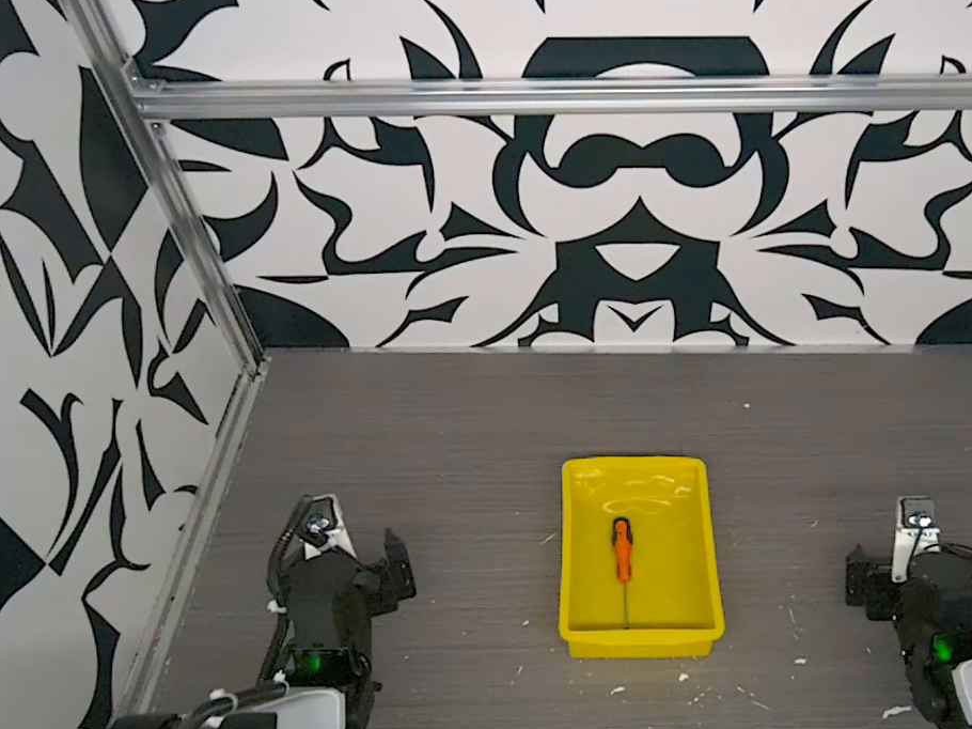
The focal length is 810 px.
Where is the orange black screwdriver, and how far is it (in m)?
(622, 531), 1.005 m
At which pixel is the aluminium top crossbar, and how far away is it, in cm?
(343, 97), 95.6 cm
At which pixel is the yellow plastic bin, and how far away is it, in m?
(673, 611), 0.967 m
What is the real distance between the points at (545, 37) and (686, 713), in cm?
77.3
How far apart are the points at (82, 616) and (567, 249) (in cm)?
74.4
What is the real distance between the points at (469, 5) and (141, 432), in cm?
64.4
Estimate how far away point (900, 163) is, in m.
1.039
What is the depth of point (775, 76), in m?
0.960
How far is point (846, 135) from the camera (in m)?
1.005
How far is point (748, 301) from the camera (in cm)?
122.1
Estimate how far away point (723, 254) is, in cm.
115.1
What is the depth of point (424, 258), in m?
1.153
